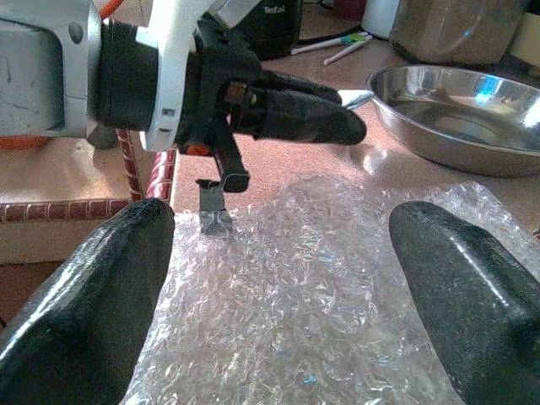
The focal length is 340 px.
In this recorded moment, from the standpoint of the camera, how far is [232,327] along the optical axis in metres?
0.113

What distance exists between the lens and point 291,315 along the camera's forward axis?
117 mm

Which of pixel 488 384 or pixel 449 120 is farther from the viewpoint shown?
pixel 449 120

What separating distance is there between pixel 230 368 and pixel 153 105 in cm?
10.8

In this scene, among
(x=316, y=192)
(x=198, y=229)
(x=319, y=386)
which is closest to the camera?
(x=319, y=386)

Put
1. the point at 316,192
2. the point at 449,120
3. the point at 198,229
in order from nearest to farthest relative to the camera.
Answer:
1. the point at 198,229
2. the point at 316,192
3. the point at 449,120

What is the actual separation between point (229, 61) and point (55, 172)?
13.71 inches

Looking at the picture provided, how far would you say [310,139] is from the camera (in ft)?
0.628

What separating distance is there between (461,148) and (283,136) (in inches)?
4.45

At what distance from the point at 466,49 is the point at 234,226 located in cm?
37.4

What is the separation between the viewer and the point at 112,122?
14.5 centimetres

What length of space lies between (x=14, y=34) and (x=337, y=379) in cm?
14.7

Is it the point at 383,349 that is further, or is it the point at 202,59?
the point at 202,59

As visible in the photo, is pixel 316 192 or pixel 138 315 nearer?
pixel 138 315

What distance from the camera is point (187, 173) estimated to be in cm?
22.0

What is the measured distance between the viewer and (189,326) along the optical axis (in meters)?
0.116

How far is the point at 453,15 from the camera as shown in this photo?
358 millimetres

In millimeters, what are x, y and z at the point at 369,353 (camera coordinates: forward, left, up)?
(107, -32, -50)

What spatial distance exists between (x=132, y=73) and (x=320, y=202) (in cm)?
11.4

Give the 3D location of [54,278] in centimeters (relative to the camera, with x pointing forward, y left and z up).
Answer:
(6.0, 3.8, -1.5)

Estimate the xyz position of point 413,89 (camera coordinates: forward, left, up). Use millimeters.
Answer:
(307, -133, 100)

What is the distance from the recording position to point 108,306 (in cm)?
6.0

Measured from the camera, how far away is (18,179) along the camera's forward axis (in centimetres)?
38.6
